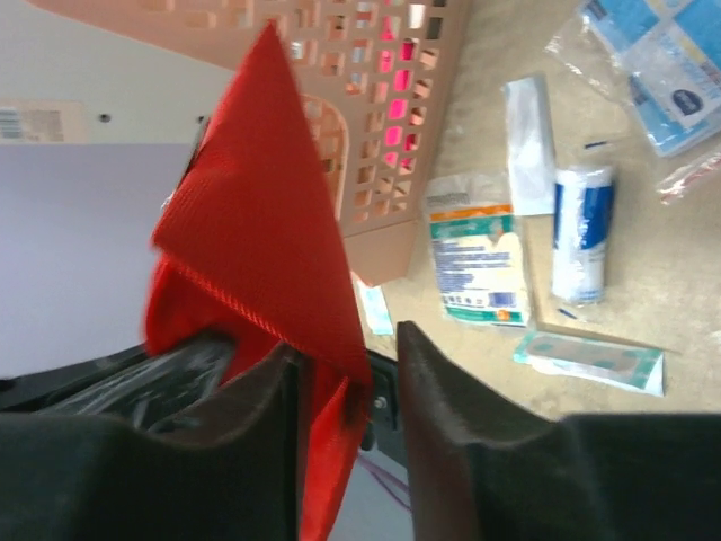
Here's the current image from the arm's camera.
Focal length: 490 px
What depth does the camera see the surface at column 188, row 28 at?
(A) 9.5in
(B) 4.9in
A
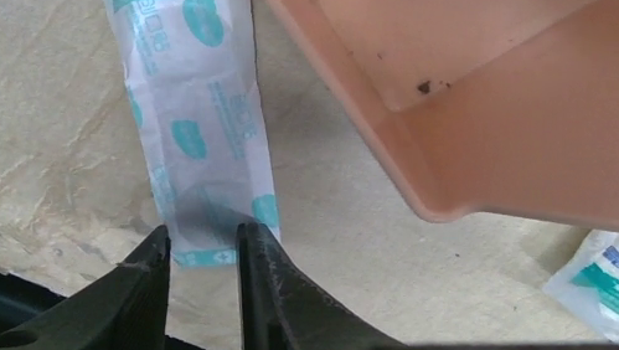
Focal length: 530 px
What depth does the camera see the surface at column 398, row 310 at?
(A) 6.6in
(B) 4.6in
A
